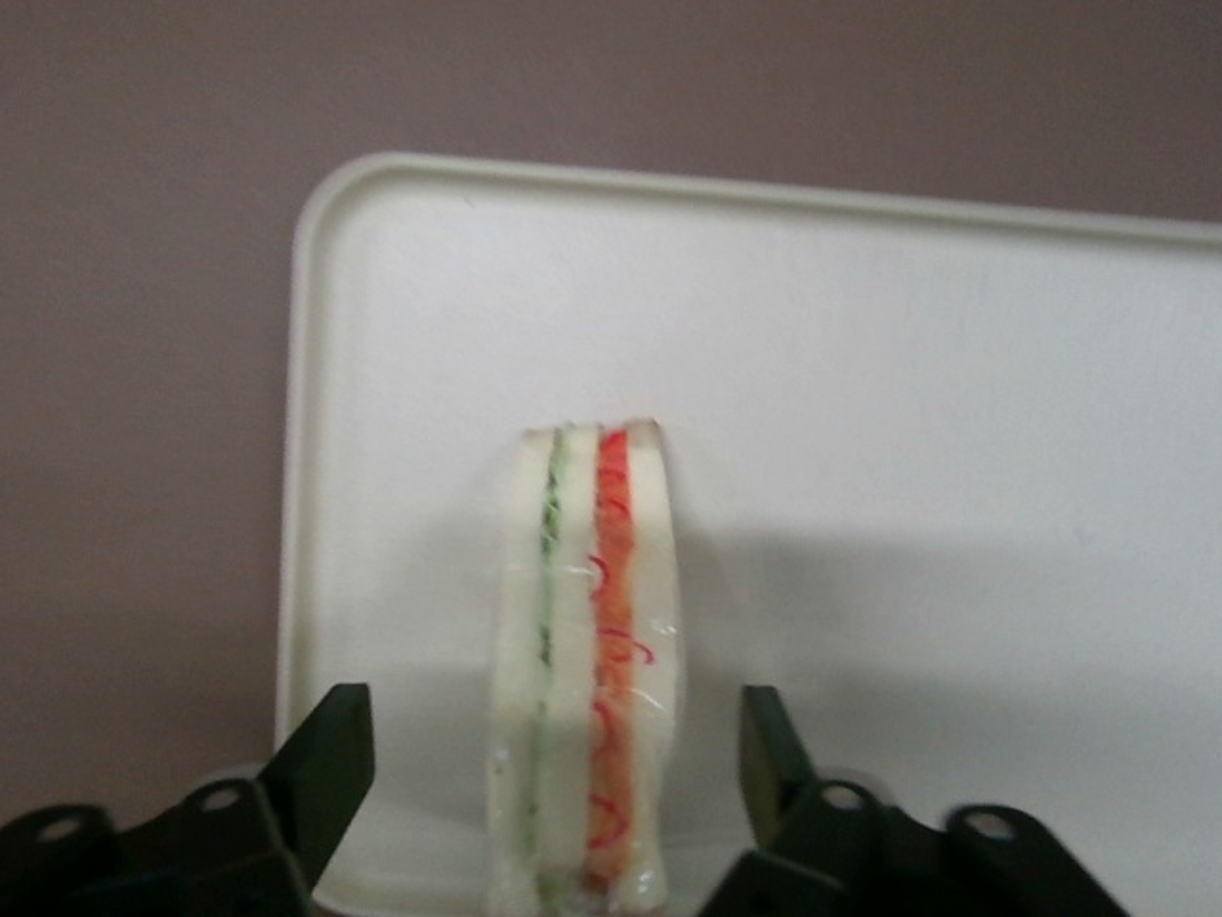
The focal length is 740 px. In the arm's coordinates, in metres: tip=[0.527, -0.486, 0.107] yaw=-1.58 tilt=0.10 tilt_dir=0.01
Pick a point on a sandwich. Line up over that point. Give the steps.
Sandwich: pixel (583, 669)
Going straight down, the gripper lands at: (567, 670)
Gap right in the image ≈ 0.004 m
Gap up in the image ≈ -0.001 m
Image right, in the arm's axes = (cos(yaw), sin(yaw)) = (cos(-1.58), sin(-1.58)) = (-0.009, -1.000)
Image up, in the arm's axes = (-sin(yaw), cos(yaw)) = (1.000, -0.009)
Move = gap right * image right + gap up * image up = 0.004 * (-0.009, -1.000) + (-0.001) * (1.000, -0.009) = (-0.001, -0.004) m
Goal = tip + move = (0.527, -0.486) + (-0.001, -0.004) = (0.526, -0.490) m
Length of the move = sqrt((-0.001)^2 + (-0.004)^2) = 0.004 m
Already lined up (within 0.02 m)? 0.004 < 0.02, so yes
